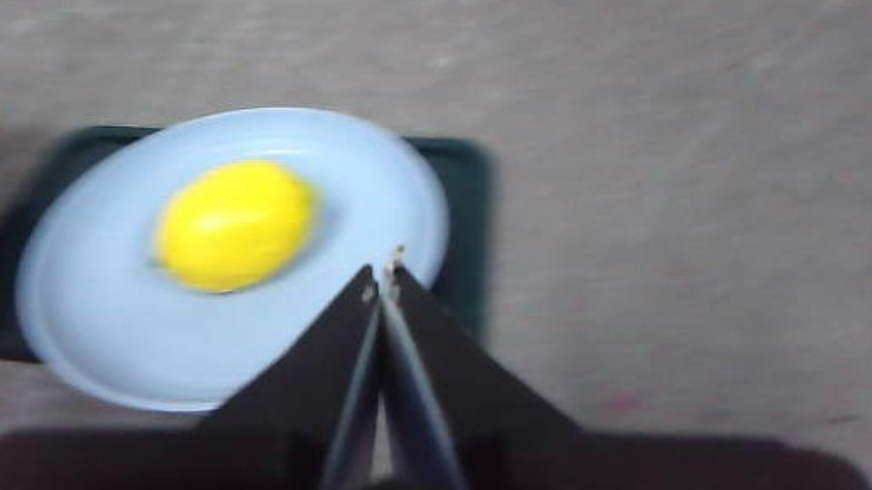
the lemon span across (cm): 7.2
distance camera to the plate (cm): 36.2
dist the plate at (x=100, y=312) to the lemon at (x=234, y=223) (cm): 8.2
